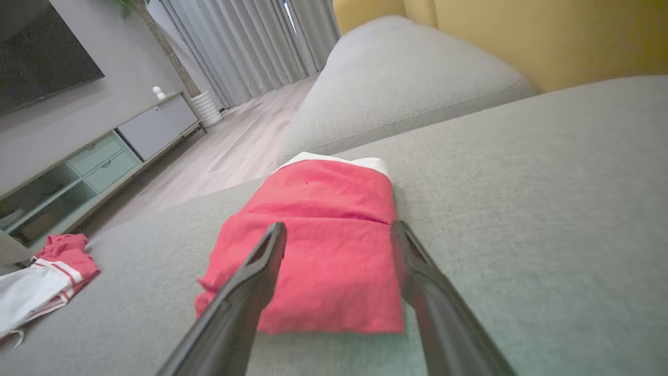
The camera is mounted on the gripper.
Q1. I'm trying to figure out how much farther back the surface at [96, 145] is than the surface at [515, 283]. Any idea?
A1. approx. 1.66 m

Q2. Tell me the distance from the camera to the surface at [302, 18].
A2. approx. 3.01 m

Q3. Compute the norm of the vector from the surface at [96, 145] to the surface at [318, 108].
A3. approx. 2.05 m

Q4. between the surface at [570, 219] and the surface at [318, 108] which is further from camera
A4. the surface at [318, 108]

Q5. What distance separates the surface at [373, 226] from the camera?
A5. approx. 0.17 m

